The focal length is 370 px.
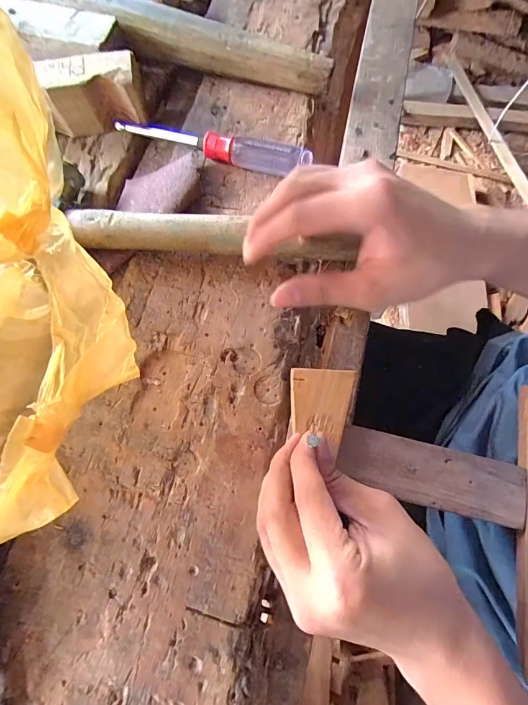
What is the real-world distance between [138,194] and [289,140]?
0.146 metres

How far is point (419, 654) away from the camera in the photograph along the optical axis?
18.1 centimetres

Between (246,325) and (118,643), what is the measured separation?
8.51 inches

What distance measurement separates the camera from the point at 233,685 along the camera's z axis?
21.3 cm

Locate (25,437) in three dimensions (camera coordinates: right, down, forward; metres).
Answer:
(-0.111, 0.040, 0.173)

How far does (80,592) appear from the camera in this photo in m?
0.229

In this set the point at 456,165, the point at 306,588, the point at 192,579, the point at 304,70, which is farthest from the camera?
the point at 456,165

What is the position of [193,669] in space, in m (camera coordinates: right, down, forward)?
(-0.041, 0.184, 0.214)

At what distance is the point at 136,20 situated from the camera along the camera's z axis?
0.333 meters

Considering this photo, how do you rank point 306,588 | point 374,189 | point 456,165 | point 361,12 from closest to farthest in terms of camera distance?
point 306,588, point 374,189, point 361,12, point 456,165

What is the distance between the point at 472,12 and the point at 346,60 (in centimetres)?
142.4

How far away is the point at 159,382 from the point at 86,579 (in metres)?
0.131

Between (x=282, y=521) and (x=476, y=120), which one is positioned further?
(x=476, y=120)

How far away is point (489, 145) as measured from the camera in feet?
4.112

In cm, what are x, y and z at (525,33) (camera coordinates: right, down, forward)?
(95.7, -116.3, 135.1)

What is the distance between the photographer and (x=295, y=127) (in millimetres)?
343

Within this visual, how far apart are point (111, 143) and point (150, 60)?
98 mm

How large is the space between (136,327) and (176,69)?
27.1cm

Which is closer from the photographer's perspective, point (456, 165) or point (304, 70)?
point (304, 70)

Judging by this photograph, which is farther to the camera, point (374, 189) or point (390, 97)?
point (390, 97)

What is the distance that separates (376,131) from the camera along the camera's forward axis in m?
0.336

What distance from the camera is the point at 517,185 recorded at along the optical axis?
4.026 ft

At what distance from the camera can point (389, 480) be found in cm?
24.1
